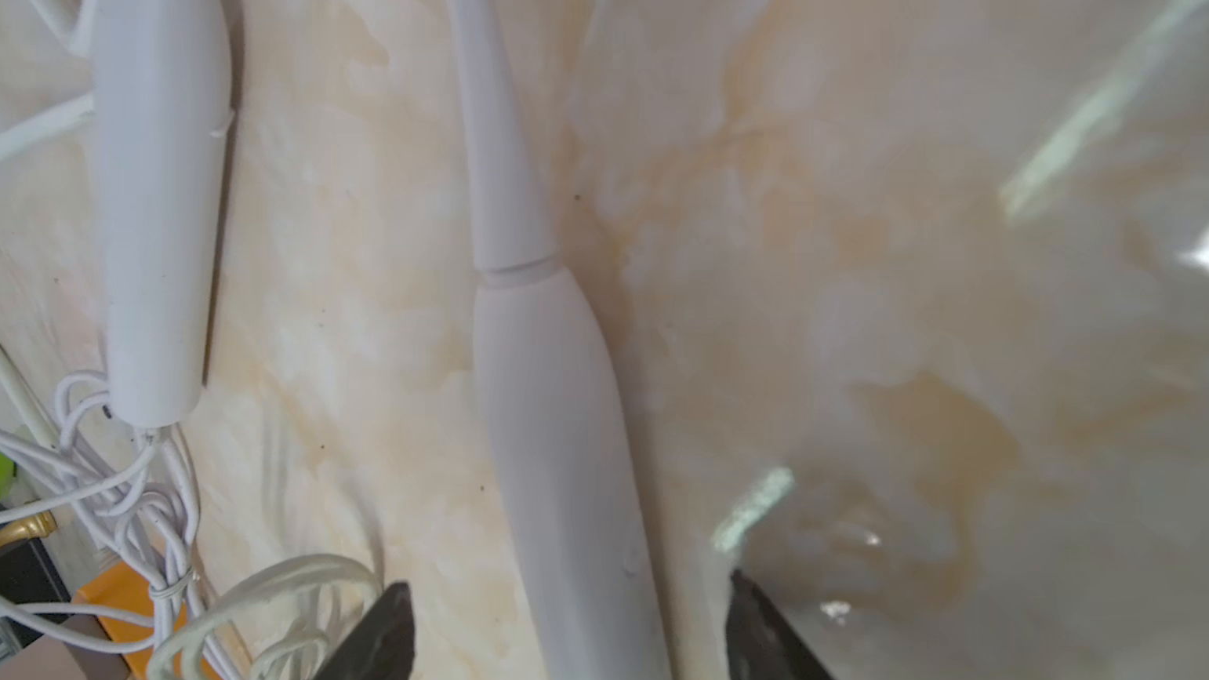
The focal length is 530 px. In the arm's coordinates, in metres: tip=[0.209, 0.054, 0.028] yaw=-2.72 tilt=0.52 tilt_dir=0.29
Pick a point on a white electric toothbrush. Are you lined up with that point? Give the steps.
White electric toothbrush: pixel (550, 439)
Where the gripper would land: (574, 619)
Gap right in the picture ~ -0.005 m
Gap up in the picture ~ 0.034 m
Picture right, in the arm's axes = (cos(yaw), sin(yaw)) = (cos(-2.72), sin(-2.72)) = (-0.912, -0.409)
Picture up, in the arm's axes = (-sin(yaw), cos(yaw)) = (0.409, -0.912)
Move = gap right * picture right + gap up * picture up = -0.005 * (-0.912, -0.409) + 0.034 * (0.409, -0.912) = (0.018, -0.029) m
New position = tip + move = (0.209, 0.054) + (0.018, -0.029) = (0.227, 0.025) m
Length of the move = sqrt(0.018**2 + (-0.029)**2) = 0.034 m
Lined up (within 0.02 m)? 0.034 >= 0.02, so no
